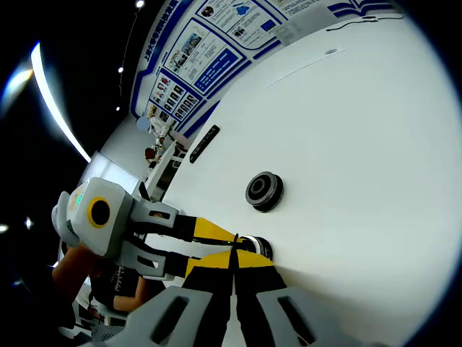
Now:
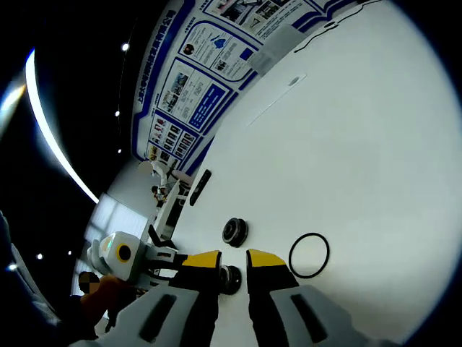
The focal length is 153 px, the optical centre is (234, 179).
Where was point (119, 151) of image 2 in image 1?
[117, 109]
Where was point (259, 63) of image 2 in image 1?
[284, 34]
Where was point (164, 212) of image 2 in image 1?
[156, 173]
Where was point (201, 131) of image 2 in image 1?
[206, 94]
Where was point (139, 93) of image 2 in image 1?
[147, 51]
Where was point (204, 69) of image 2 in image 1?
[220, 32]
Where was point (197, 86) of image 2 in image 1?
[209, 48]
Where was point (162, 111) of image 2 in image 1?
[168, 70]
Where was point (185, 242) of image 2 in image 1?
[182, 205]
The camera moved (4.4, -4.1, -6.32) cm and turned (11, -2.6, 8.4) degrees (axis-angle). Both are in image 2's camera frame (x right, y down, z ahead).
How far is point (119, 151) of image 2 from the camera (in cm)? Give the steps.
In image 1: (117, 109)
Lens distortion: too large to triangulate
Depth by eye: about 302.4 cm
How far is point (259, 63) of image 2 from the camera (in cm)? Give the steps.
In image 1: (284, 34)
Lens distortion: too large to triangulate
Depth by eye: about 76.9 cm
